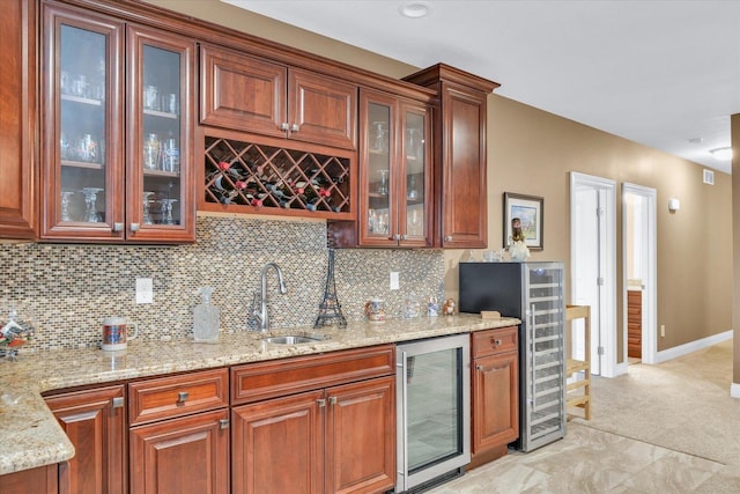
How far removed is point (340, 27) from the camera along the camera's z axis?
9.95ft

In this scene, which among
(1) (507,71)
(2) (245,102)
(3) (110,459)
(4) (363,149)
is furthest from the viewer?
(1) (507,71)

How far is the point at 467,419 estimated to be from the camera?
3043 millimetres

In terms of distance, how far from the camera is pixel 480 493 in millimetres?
2812

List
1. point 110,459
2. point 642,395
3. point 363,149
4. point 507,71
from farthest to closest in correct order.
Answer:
point 642,395
point 507,71
point 363,149
point 110,459

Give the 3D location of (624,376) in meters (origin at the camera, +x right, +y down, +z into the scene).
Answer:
(2.76, 1.40, 5.51)

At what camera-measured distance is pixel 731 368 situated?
5.84 meters

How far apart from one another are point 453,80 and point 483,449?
234 centimetres

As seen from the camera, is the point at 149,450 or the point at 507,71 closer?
the point at 149,450

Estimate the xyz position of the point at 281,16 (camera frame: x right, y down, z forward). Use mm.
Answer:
(-506, -1317, 2918)

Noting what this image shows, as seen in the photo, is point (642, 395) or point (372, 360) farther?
point (642, 395)

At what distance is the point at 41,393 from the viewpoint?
1.68m

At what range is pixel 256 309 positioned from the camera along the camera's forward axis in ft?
9.30

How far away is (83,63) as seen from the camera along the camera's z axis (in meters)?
2.07

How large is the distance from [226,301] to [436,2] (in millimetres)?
1945

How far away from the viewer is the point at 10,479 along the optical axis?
3.77ft

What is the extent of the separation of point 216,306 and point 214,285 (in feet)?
0.36

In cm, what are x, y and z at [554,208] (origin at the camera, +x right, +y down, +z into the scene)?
(172, -36, 476)

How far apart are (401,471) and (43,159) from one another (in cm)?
221

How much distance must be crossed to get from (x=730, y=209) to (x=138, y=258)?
8.51 meters

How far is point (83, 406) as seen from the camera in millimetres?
1761

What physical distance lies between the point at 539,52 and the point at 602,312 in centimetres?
320

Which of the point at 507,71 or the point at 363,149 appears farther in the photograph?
the point at 507,71
